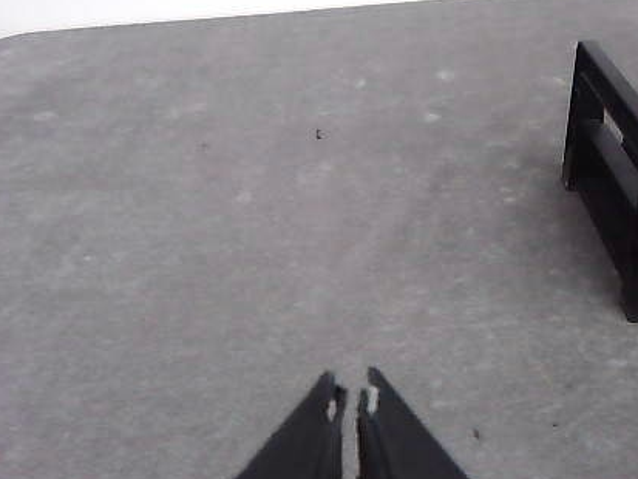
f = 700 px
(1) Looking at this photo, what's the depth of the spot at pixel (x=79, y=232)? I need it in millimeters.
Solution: 397 mm
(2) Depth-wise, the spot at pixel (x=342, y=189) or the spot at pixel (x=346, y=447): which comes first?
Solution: the spot at pixel (x=346, y=447)
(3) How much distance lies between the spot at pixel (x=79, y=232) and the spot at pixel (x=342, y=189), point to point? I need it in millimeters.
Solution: 148 mm
